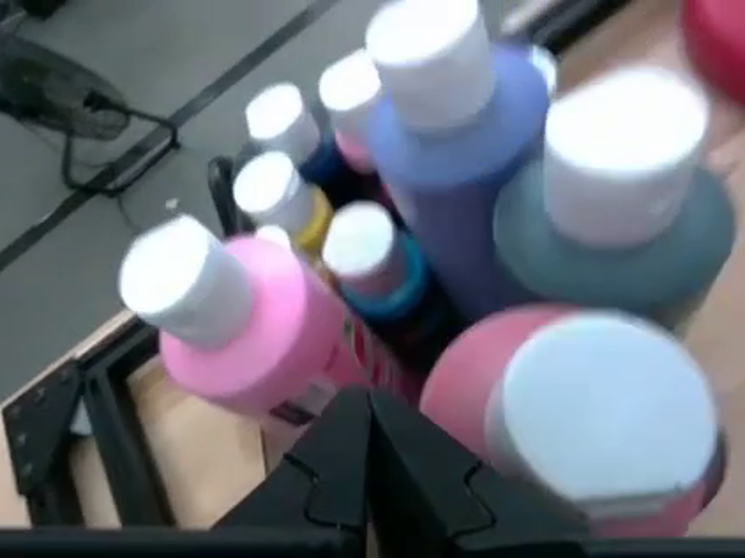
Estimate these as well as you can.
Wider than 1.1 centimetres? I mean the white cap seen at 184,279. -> Yep.
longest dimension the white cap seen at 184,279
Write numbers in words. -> Four centimetres.
